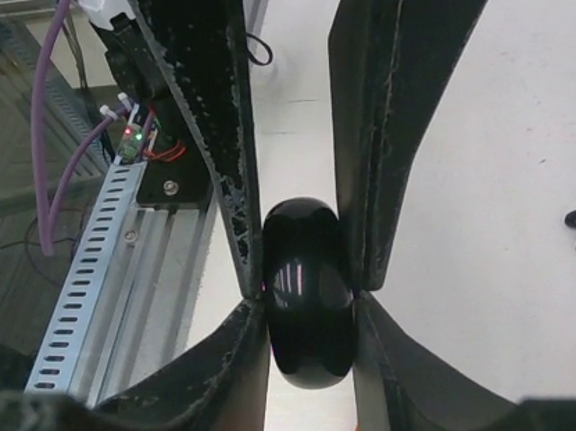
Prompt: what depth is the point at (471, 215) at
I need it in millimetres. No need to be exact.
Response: Approx. 416 millimetres.

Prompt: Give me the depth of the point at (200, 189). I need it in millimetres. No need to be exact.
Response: Approx. 487 millimetres.

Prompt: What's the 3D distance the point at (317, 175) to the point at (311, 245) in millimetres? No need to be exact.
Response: Approx. 349 millimetres.

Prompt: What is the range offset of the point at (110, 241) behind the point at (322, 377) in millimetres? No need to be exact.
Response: Approx. 362 millimetres.

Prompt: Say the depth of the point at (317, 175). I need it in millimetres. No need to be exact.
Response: Approx. 473 millimetres.

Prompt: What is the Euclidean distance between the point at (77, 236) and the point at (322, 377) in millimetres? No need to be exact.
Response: Approx. 446 millimetres.

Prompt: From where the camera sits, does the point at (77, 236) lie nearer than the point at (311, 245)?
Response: No.

